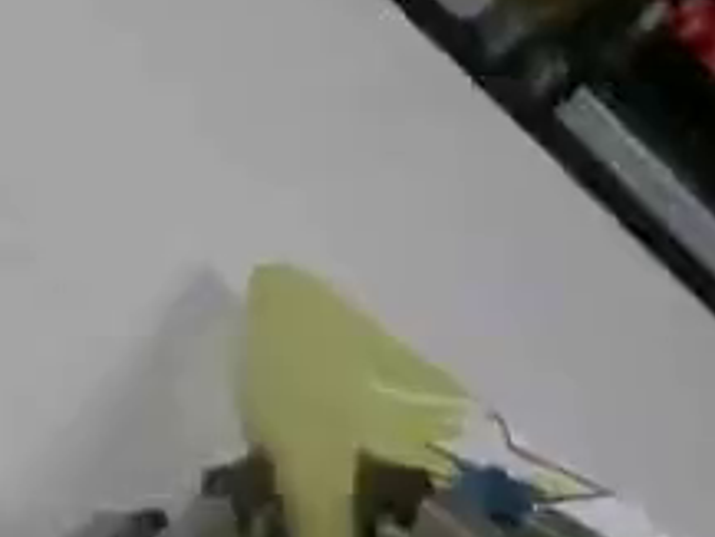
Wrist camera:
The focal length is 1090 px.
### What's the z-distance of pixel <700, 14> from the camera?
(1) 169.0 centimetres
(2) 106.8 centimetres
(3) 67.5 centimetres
2

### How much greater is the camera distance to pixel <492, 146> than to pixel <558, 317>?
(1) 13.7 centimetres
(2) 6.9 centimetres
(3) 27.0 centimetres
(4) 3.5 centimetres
2

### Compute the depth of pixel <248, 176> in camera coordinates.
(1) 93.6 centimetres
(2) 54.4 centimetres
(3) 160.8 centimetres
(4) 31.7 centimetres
4

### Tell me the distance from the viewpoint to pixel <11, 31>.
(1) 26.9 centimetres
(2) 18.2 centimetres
1

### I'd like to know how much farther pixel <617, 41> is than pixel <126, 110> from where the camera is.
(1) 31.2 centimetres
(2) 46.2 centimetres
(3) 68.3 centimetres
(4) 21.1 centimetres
3

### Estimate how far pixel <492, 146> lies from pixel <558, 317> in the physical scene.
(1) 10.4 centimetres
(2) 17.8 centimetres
1

